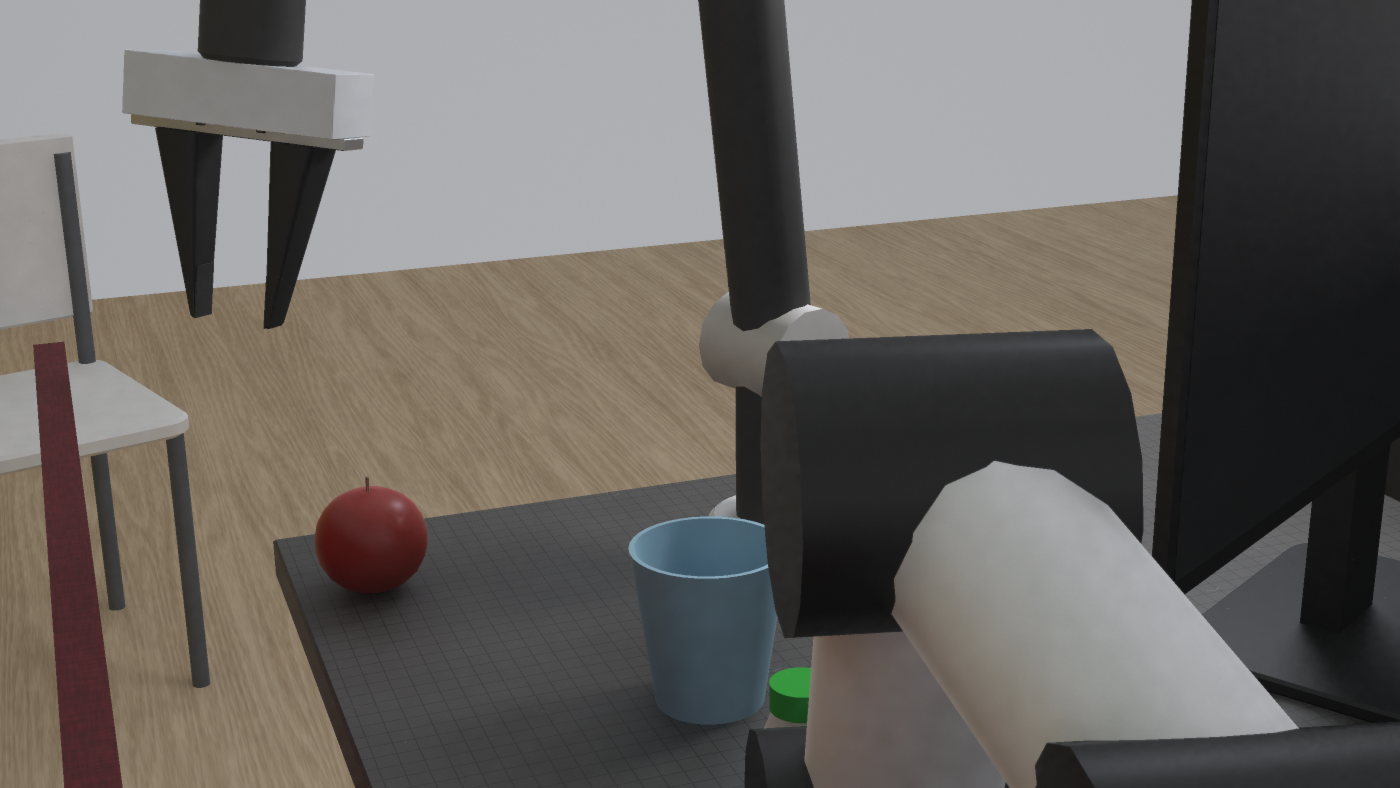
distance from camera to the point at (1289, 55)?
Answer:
Its depth is about 0.848 m.
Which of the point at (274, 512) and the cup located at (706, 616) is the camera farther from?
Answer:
The point at (274, 512) is further away.
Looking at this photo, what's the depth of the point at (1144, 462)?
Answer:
About 1.424 m from the camera.
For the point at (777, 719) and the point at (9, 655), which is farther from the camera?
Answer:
The more distant is the point at (9, 655).
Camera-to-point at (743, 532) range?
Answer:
About 1.060 m from the camera.
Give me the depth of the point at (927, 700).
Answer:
Close to 0.627 m.
